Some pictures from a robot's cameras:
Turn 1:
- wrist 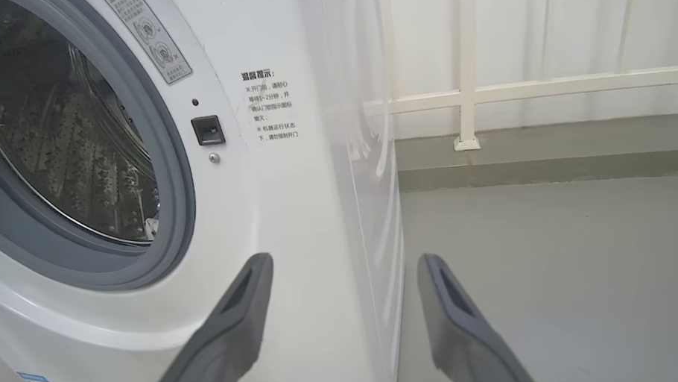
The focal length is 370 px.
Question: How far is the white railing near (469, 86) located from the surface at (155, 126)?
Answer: 31.8 inches

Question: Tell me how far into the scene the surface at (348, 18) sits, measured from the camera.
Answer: 11.9 inches

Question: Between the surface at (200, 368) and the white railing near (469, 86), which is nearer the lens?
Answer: the surface at (200, 368)

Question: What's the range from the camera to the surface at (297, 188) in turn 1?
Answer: 10.0 inches

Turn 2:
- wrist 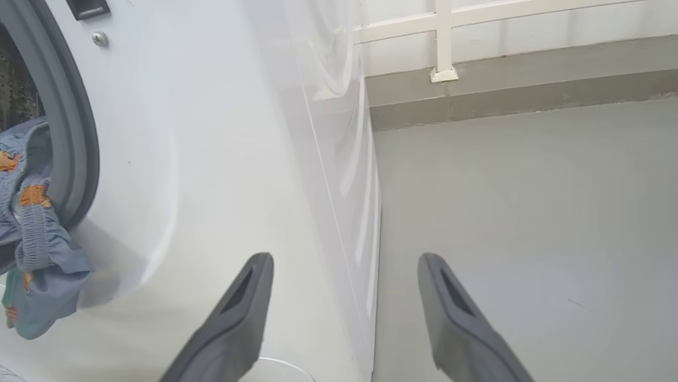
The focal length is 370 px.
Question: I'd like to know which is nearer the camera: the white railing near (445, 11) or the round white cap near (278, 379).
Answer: the round white cap

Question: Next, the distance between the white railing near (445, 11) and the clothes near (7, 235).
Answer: 33.7 inches

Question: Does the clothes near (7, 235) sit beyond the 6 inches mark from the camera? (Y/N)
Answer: Y

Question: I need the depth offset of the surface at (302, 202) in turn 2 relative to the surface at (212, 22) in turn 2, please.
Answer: 2.2 inches

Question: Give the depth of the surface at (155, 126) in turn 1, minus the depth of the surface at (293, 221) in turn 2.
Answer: 1.6 inches

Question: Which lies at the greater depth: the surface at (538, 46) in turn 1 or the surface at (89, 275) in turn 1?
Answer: the surface at (538, 46) in turn 1

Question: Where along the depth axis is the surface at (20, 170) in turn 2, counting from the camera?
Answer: 11.0 inches

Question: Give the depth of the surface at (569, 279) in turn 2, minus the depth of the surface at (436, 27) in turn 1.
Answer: -15.0 inches

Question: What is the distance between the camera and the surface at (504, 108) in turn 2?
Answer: 33.8 inches

